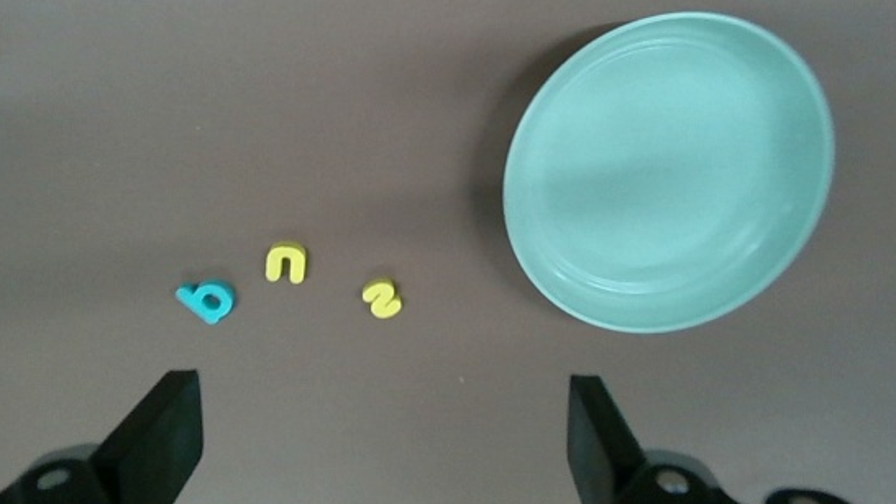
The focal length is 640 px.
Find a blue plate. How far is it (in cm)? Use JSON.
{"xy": [670, 164], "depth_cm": 39.2}
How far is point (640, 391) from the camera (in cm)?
44.5
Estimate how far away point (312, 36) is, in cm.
35.7
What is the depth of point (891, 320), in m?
0.440
